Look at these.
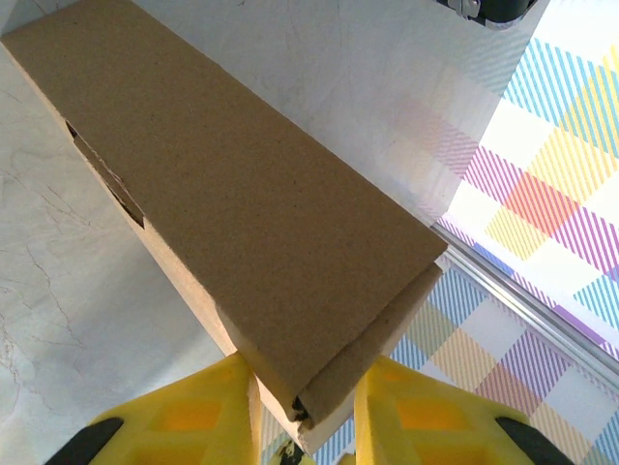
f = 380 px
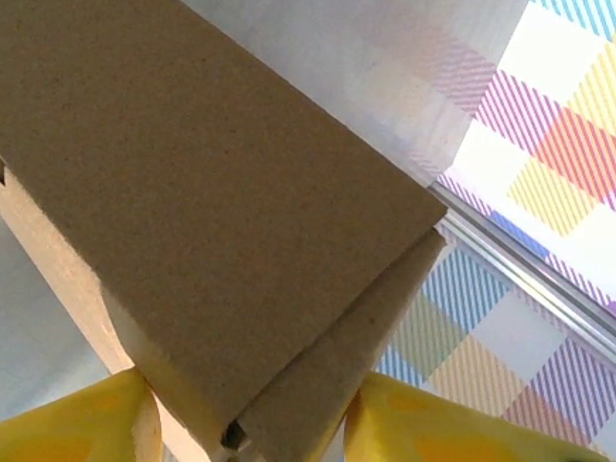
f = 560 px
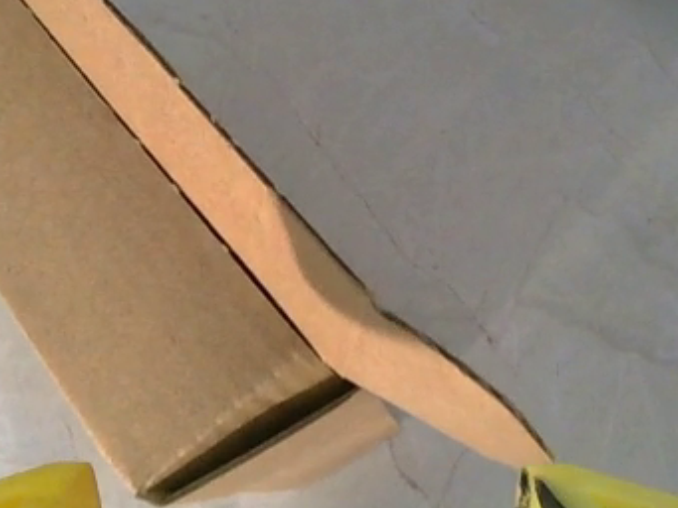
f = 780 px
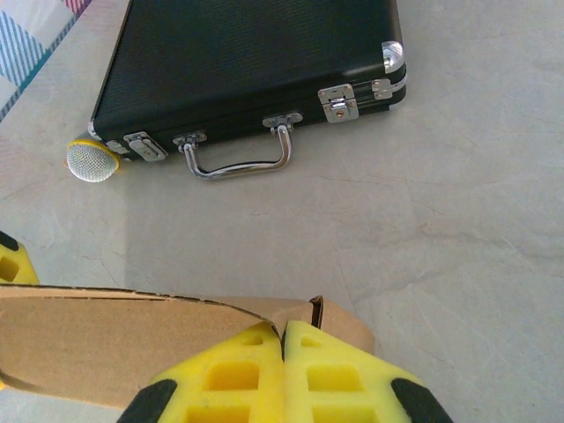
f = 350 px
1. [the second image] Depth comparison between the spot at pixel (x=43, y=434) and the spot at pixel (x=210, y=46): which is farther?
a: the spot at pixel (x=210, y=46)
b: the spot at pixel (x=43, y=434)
a
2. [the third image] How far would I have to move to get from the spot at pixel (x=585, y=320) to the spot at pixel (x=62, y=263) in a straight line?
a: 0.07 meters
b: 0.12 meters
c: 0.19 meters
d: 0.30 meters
c
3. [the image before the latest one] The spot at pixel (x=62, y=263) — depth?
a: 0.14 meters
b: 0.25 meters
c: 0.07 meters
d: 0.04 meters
a
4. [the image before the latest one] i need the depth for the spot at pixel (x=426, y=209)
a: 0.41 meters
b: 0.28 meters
b
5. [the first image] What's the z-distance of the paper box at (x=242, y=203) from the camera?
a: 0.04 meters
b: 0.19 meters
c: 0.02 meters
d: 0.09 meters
d
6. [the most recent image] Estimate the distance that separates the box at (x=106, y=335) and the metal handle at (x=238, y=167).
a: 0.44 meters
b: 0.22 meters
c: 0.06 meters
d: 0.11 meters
b
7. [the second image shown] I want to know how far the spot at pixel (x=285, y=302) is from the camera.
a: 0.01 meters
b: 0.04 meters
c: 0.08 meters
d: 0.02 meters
c
